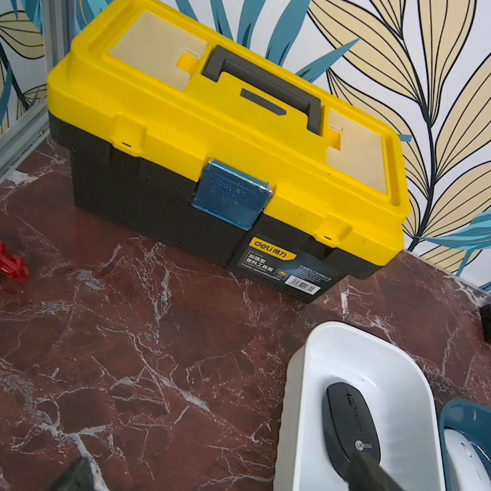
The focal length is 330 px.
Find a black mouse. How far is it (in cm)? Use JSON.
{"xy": [346, 414], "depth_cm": 37.3}
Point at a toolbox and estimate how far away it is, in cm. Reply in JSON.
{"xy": [220, 156], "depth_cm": 29.5}
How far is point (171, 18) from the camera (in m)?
0.336
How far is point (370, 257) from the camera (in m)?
0.336
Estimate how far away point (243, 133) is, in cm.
28.7
